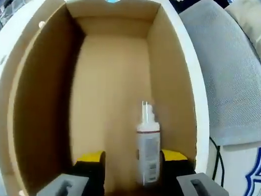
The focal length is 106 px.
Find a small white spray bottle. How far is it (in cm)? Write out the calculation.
Location: (148, 150)
Opposite edges: (136, 144), (160, 143)
Size in the image = √((160 - 136)² + (144 - 143)²) = 24 px
True size ≈ 2.9 cm
Depth = focal length × true size / size in the image = 106 × 2.9 / 24 = 12.8 cm
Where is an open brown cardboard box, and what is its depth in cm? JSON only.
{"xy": [43, 85], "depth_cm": 9.1}
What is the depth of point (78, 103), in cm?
14.0
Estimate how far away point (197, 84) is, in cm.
19.4
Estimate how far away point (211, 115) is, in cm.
21.5
